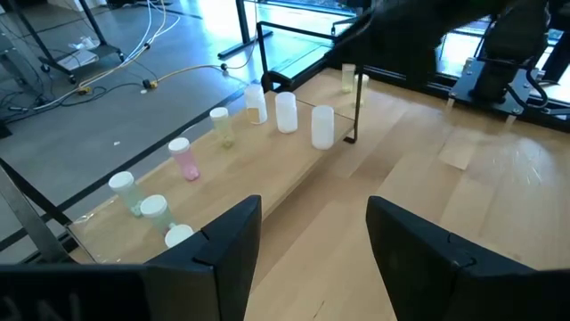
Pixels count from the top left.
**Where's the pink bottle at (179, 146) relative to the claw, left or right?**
left

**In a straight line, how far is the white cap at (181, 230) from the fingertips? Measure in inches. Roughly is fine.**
8

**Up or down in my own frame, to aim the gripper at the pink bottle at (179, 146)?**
down

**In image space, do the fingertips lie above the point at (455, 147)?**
no

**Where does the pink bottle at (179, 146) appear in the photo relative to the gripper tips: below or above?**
above

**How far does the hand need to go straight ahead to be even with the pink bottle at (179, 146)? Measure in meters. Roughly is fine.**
0.27

